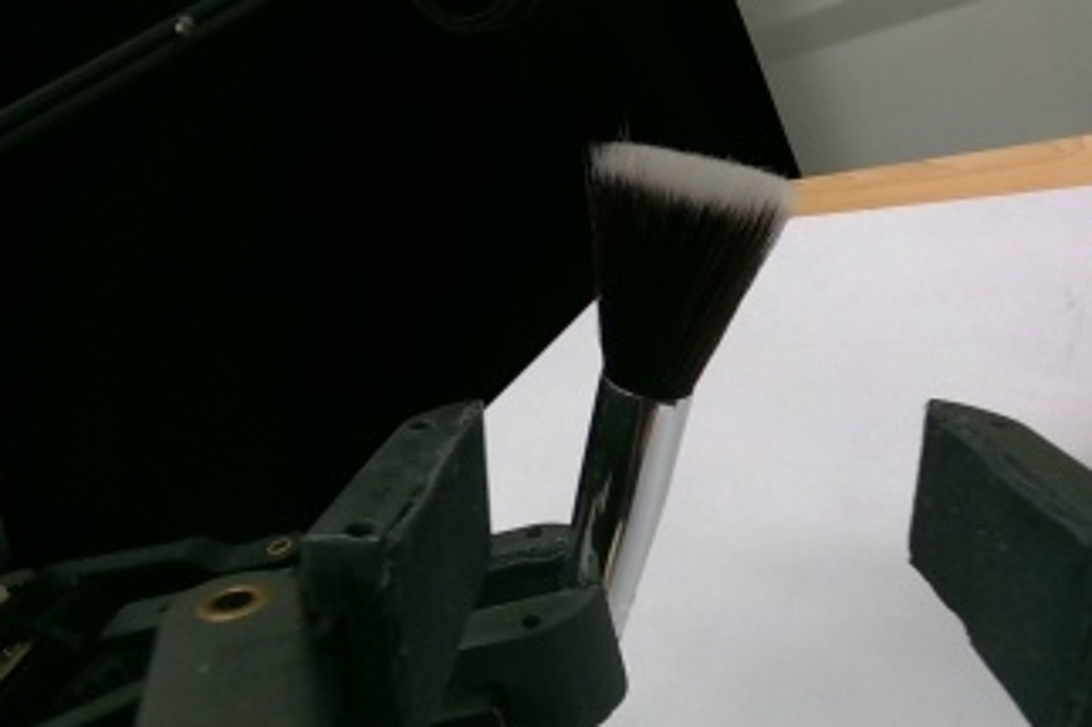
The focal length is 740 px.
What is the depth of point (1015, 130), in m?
1.420
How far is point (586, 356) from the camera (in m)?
0.518
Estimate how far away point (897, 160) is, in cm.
160.8
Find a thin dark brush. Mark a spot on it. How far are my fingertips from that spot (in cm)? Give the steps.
Where the fingertips would meet: at (695, 448), depth ≈ 11.2 cm
Thin dark brush: at (684, 211), depth ≈ 9.1 cm
Forward = object depth - fingertip depth = 9.1 - 11.2 = -2.1 cm
Right of the fingertips ≈ -0.3 cm
Down from the fingertips ≈ -3.0 cm
Distance = √(forward² + right² + down²) = √((-2.1)² + (-0.3)² + (-3.0)²) = 3.7 cm
